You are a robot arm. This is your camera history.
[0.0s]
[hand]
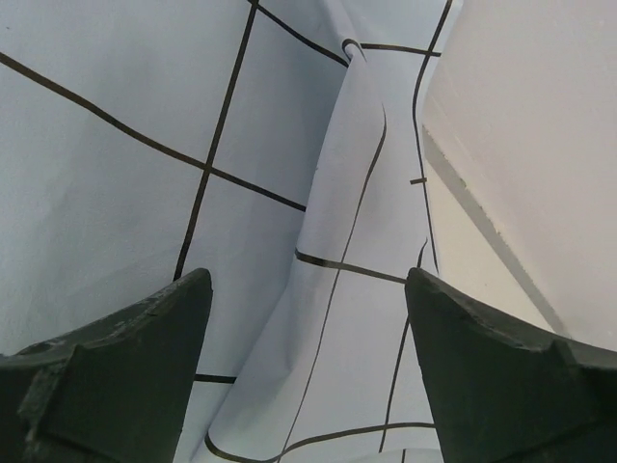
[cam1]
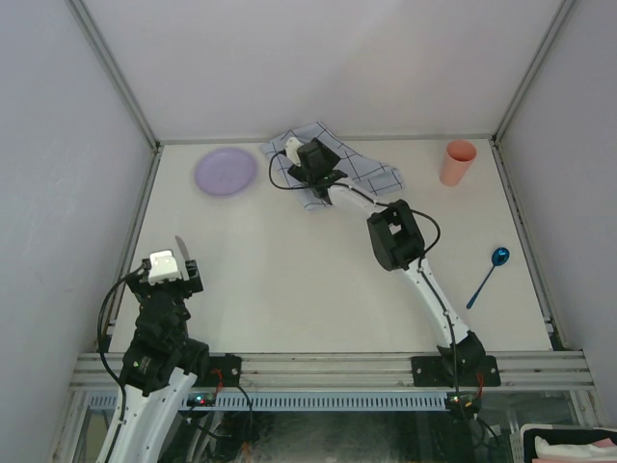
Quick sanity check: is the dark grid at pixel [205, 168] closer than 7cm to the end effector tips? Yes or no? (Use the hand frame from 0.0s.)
Yes
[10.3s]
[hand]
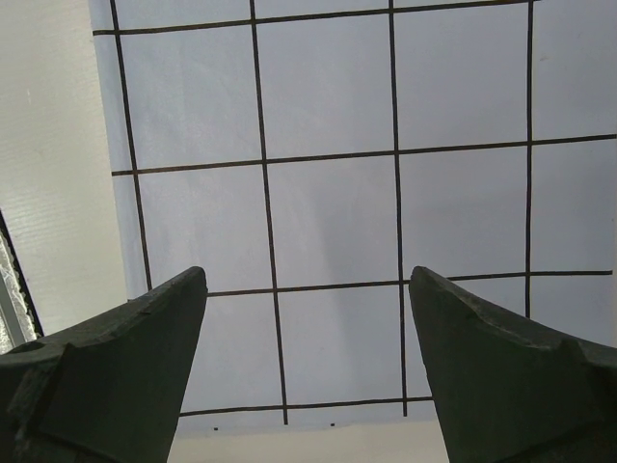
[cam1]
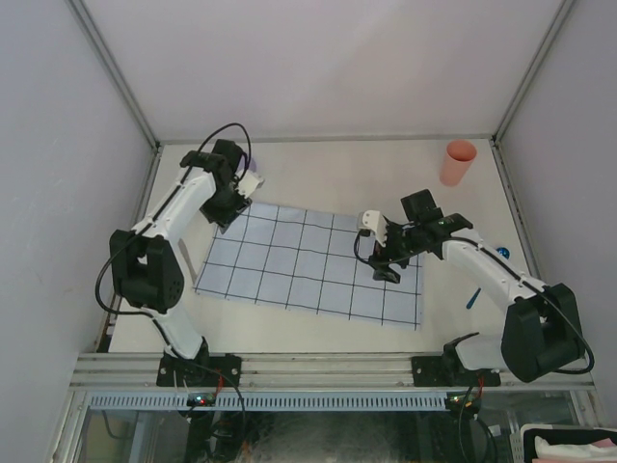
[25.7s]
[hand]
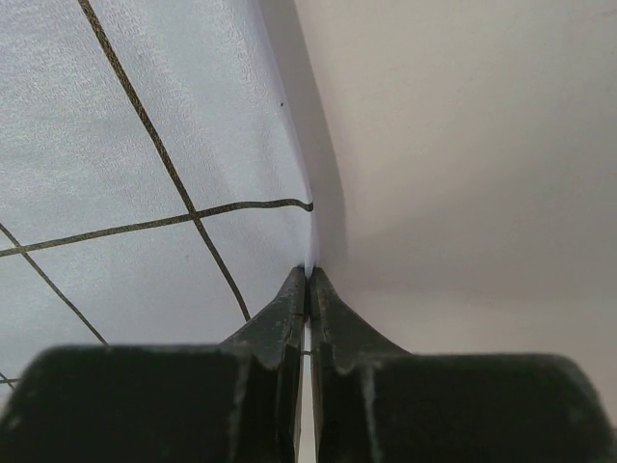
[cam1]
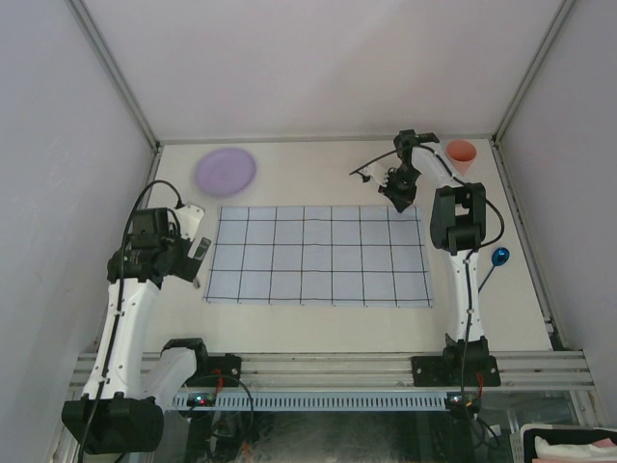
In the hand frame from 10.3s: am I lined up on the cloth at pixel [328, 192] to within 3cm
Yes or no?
No
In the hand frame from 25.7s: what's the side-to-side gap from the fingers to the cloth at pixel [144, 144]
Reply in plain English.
Approximately 5.1cm to the left.
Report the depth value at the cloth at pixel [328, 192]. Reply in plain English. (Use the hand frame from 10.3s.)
The depth is 23.8cm.
